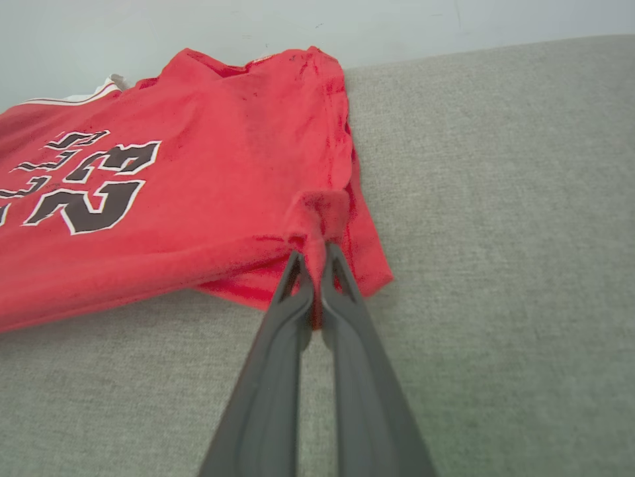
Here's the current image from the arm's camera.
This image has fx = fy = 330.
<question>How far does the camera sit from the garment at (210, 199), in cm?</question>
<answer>~18.1 centimetres.</answer>
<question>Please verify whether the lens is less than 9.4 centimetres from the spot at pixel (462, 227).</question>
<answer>No.</answer>
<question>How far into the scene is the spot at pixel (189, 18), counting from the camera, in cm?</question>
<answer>~38.7 centimetres.</answer>
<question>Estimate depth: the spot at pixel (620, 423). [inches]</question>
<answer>~4.1 inches.</answer>
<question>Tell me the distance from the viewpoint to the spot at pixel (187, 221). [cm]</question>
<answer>~17.3 centimetres.</answer>
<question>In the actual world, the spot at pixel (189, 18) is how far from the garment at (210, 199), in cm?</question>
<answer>~33.6 centimetres.</answer>
